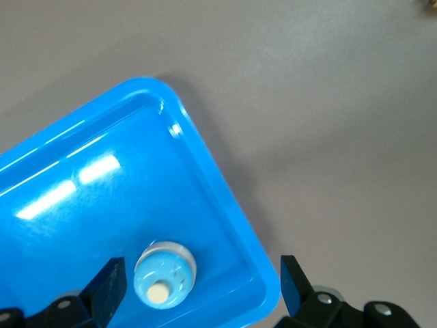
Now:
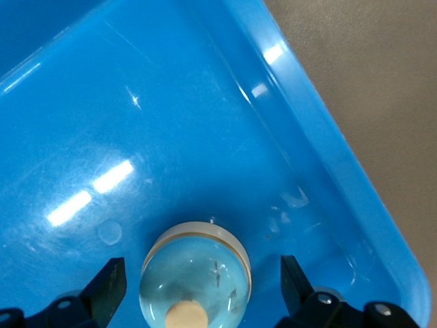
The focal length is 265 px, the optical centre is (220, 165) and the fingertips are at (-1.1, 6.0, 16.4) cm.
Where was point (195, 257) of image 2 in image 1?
[165, 262]
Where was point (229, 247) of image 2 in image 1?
[184, 257]
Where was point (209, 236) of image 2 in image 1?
[174, 250]
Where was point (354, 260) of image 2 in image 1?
[251, 268]
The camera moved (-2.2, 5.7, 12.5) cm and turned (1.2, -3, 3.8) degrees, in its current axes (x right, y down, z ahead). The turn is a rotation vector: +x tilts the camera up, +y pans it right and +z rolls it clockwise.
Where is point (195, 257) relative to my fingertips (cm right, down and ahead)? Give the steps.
In image 1: (165, 262)
Lens distortion: small, but the point shifts too little to triangulate reliably
Estimated depth ≈ 13.3 cm
Right of the camera = (x − centre x) × depth ÷ focal length = (195 − 220) × 13.3 ÷ 265 = -1.3 cm
Down from the camera = (y − centre y) × depth ÷ focal length = (257 − 165) × 13.3 ÷ 265 = 4.6 cm
From the fingertips = (right, down, depth) − fingertips = (-1.3, 4.6, 13.3) − (-1.1, 6.0, 16.4) = (-0.2, -1.4, -3.1) cm
Between the fingers? maybe
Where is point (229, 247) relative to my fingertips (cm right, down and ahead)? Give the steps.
In image 1: (184, 257)
Lens distortion: small
With the camera's turn undone = (184, 257) rotated by (-1.2, 3, -3.8) degrees = (204, 265)
Shift in x = 204 − 229 = -25 px
Pixels from centre = 204 − 220 = -16 px
Depth = (focal length × move right − pixels from centre × move ahead) ÷ shift = (265 × (-2.2) − (-16) × 12.5) ÷ (-25) = (-583 − (-200)) ÷ (-25) = -383 ÷ (-25) = 15.3 cm
Right of the camera = (x − centre x) × depth ÷ focal length = (229 − 220) × 15.3 ÷ 265 = 0.5 cm
Down from the camera = (y − centre y) × depth ÷ focal length = (247 − 165) × 15.3 ÷ 265 = 4.7 cm
From the fingertips = (right, down, depth) − fingertips = (0.5, 4.7, 15.3) − (-1.1, 6.0, 16.4) = (1.6, -1.3, -1.1) cm
Between the fingers? maybe
